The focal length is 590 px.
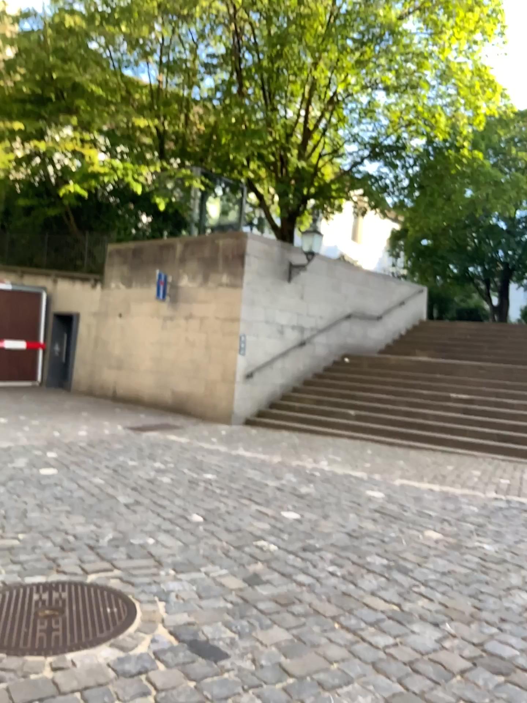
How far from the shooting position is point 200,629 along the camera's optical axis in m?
2.72

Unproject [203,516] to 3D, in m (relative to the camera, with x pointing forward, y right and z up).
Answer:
(4.66, -0.47, -1.36)

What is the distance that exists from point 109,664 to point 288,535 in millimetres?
2149

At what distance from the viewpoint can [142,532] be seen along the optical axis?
4152mm

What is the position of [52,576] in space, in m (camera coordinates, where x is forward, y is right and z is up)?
(3.27, -1.16, -1.29)

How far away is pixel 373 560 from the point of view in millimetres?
3826

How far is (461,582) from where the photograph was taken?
139 inches

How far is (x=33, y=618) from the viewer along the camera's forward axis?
105 inches

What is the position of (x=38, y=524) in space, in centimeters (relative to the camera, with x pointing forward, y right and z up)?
(418, -159, -128)

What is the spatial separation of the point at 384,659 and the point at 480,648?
49 cm

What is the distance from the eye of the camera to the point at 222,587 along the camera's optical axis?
10.7 feet

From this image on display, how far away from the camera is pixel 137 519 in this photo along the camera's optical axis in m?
4.47

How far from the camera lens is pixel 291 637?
2.71 metres

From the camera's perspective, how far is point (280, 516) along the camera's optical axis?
4.78 m
